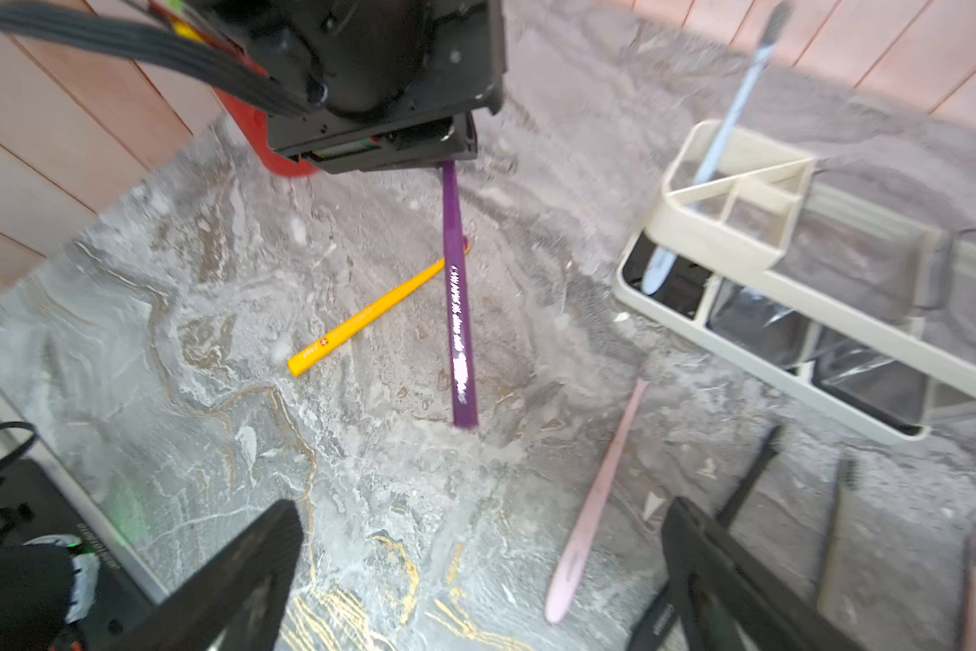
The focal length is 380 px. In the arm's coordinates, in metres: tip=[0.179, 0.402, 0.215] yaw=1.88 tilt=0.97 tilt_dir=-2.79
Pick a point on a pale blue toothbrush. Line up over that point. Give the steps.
Pale blue toothbrush: pixel (717, 145)
Spot straight below the gripper: (503, 528)
Offset right in the picture ≈ 0.142 m
Offset up in the picture ≈ 0.201 m
Picture right, in the arm's axes = (cos(yaw), sin(yaw)) = (cos(1.88), sin(1.88)) = (-0.304, 0.953)
Picture up, in the arm's axes = (-sin(yaw), cos(yaw)) = (-0.953, -0.304)
Move = offset right · picture right + offset up · picture up = 0.142 · (-0.304, 0.953) + 0.201 · (-0.953, -0.304) = (-0.235, 0.074) m
New position = tip + move = (0.179, 0.402) + (-0.235, 0.074) = (-0.056, 0.476) m
Distance to move = √((-0.235)² + 0.074²) = 0.246 m
Lined up before the move (within 0.02 m)? 0.246 ≥ 0.02, so no
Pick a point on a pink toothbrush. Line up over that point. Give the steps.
Pink toothbrush: pixel (595, 500)
Spot straight below the gripper: (503, 528)
Offset right in the picture ≈ 0.064 m
Offset up in the picture ≈ 0.016 m
Picture right, in the arm's axes = (cos(yaw), sin(yaw)) = (cos(1.88), sin(1.88)) = (-0.304, 0.953)
Picture up, in the arm's axes = (-sin(yaw), cos(yaw)) = (-0.953, -0.304)
Move = offset right · picture right + offset up · picture up = 0.064 · (-0.304, 0.953) + 0.016 · (-0.953, -0.304) = (-0.035, 0.056) m
New position = tip + move = (0.179, 0.402) + (-0.035, 0.056) = (0.144, 0.458) m
Distance to move = √((-0.035)² + 0.056²) = 0.066 m
Lined up before the move (within 0.02 m)? 0.066 ≥ 0.02, so no
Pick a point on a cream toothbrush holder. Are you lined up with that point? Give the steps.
Cream toothbrush holder: pixel (724, 203)
Spot straight below the gripper: (503, 528)
Offset right in the picture ≈ 0.143 m
Offset up in the picture ≈ 0.168 m
Picture right, in the arm's axes = (cos(yaw), sin(yaw)) = (cos(1.88), sin(1.88)) = (-0.304, 0.953)
Picture up, in the arm's axes = (-sin(yaw), cos(yaw)) = (-0.953, -0.304)
Move = offset right · picture right + offset up · picture up = 0.143 · (-0.304, 0.953) + 0.168 · (-0.953, -0.304) = (-0.204, 0.085) m
New position = tip + move = (0.179, 0.402) + (-0.204, 0.085) = (-0.025, 0.487) m
Distance to move = √((-0.204)² + 0.085²) = 0.221 m
Lined up (within 0.02 m)? 0.221 ≥ 0.02, so no
